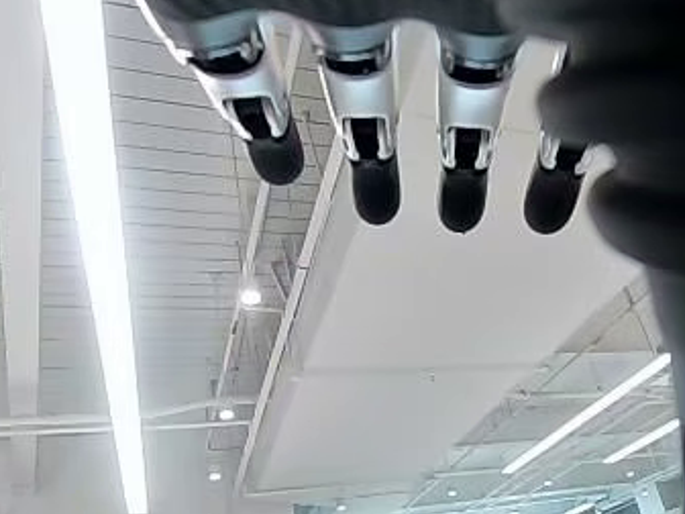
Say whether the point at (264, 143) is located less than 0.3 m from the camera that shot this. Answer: Yep.
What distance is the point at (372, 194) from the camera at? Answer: 0.204 m.
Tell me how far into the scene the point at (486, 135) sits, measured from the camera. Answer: 0.171 m.
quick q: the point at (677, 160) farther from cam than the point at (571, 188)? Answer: Nope.
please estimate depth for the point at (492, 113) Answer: 0.164 m.
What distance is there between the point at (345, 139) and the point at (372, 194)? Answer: 0.027 m.
